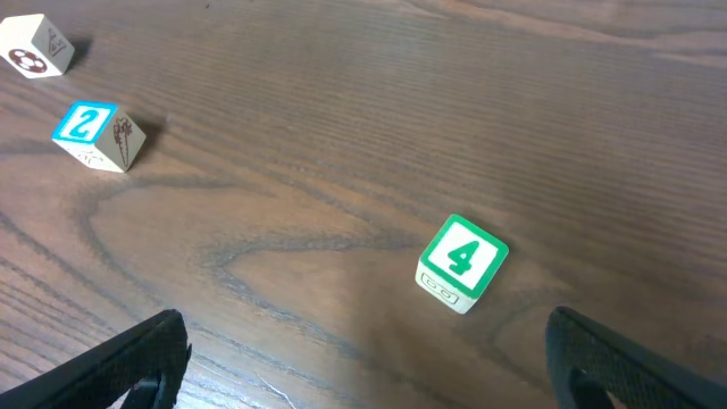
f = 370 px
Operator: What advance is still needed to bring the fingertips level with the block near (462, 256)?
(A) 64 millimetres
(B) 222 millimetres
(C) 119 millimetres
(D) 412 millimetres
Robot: A
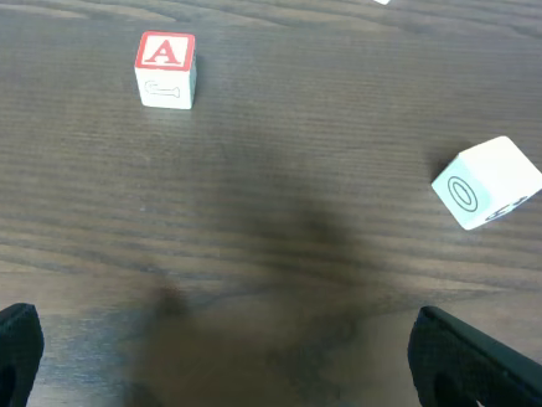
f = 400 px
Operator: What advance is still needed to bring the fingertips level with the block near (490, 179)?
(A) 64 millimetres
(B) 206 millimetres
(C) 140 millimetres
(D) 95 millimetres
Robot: D
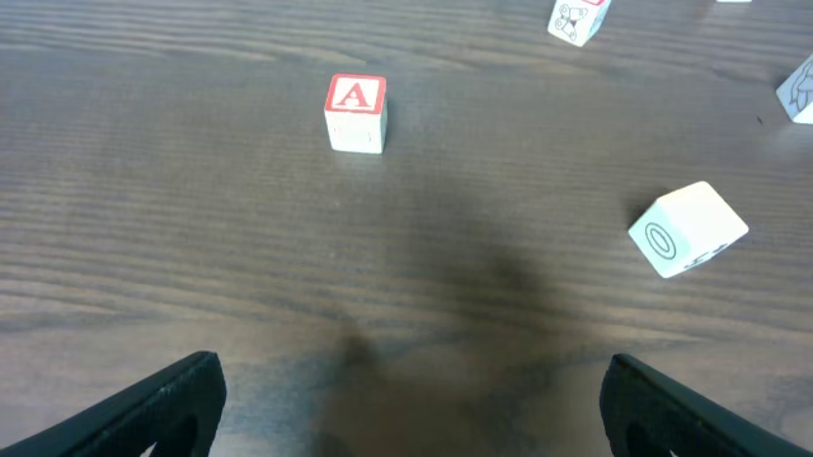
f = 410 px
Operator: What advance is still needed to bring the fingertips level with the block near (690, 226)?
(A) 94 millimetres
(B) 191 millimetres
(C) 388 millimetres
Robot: A
